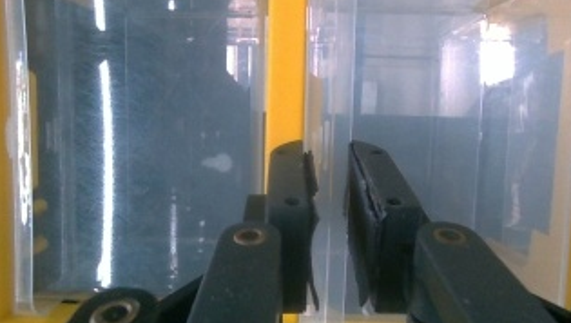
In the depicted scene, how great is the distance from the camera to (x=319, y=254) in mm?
96

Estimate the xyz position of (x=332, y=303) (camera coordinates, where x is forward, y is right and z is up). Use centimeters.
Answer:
(9.6, 1.1, -3.4)

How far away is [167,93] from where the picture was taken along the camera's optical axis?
11.7 centimetres

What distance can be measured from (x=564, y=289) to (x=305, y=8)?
9.8cm

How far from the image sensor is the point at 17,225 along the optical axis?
0.124 m

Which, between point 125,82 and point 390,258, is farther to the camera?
point 125,82

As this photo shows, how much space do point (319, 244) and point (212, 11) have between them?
3.22 inches

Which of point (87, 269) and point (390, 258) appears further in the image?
point (87, 269)

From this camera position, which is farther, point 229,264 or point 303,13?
point 303,13

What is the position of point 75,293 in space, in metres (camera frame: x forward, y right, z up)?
(0.123, -0.065, -0.041)

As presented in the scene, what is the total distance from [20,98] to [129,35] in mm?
38

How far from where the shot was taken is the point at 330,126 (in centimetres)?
9.5

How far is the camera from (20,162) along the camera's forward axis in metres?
0.122

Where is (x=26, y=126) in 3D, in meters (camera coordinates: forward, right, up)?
(0.122, -0.081, 0.011)

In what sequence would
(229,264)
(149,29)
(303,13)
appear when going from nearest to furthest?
(229,264) < (303,13) < (149,29)

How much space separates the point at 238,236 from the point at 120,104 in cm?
7.6

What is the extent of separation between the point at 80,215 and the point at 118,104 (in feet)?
0.134

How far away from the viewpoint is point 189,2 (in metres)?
0.126

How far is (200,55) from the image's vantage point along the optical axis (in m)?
0.129

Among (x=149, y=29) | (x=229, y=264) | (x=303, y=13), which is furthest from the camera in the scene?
(x=149, y=29)

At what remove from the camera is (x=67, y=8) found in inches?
4.93

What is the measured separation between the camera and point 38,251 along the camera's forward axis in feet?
0.424

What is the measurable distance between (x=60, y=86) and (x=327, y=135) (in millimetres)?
92
